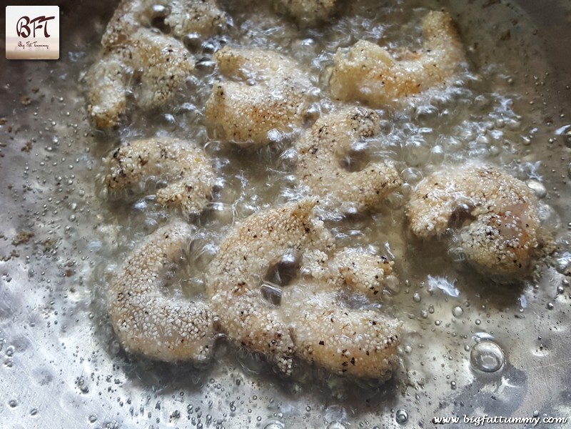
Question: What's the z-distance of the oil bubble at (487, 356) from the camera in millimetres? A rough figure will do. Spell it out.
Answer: Two hundred eighty-six millimetres

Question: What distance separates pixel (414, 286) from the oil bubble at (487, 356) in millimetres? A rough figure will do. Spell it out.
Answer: Thirty-five millimetres

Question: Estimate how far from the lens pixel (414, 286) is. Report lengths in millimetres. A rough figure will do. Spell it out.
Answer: Two hundred ninety-six millimetres

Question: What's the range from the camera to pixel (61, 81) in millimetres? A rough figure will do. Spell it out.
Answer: Three hundred thirty-eight millimetres

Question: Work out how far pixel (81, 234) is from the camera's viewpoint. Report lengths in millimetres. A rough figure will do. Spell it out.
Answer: Three hundred thirteen millimetres

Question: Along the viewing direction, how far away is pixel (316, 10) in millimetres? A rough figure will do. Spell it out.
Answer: Three hundred thirty-six millimetres

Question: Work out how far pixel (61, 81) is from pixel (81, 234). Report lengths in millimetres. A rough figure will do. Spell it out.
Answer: Sixty-nine millimetres

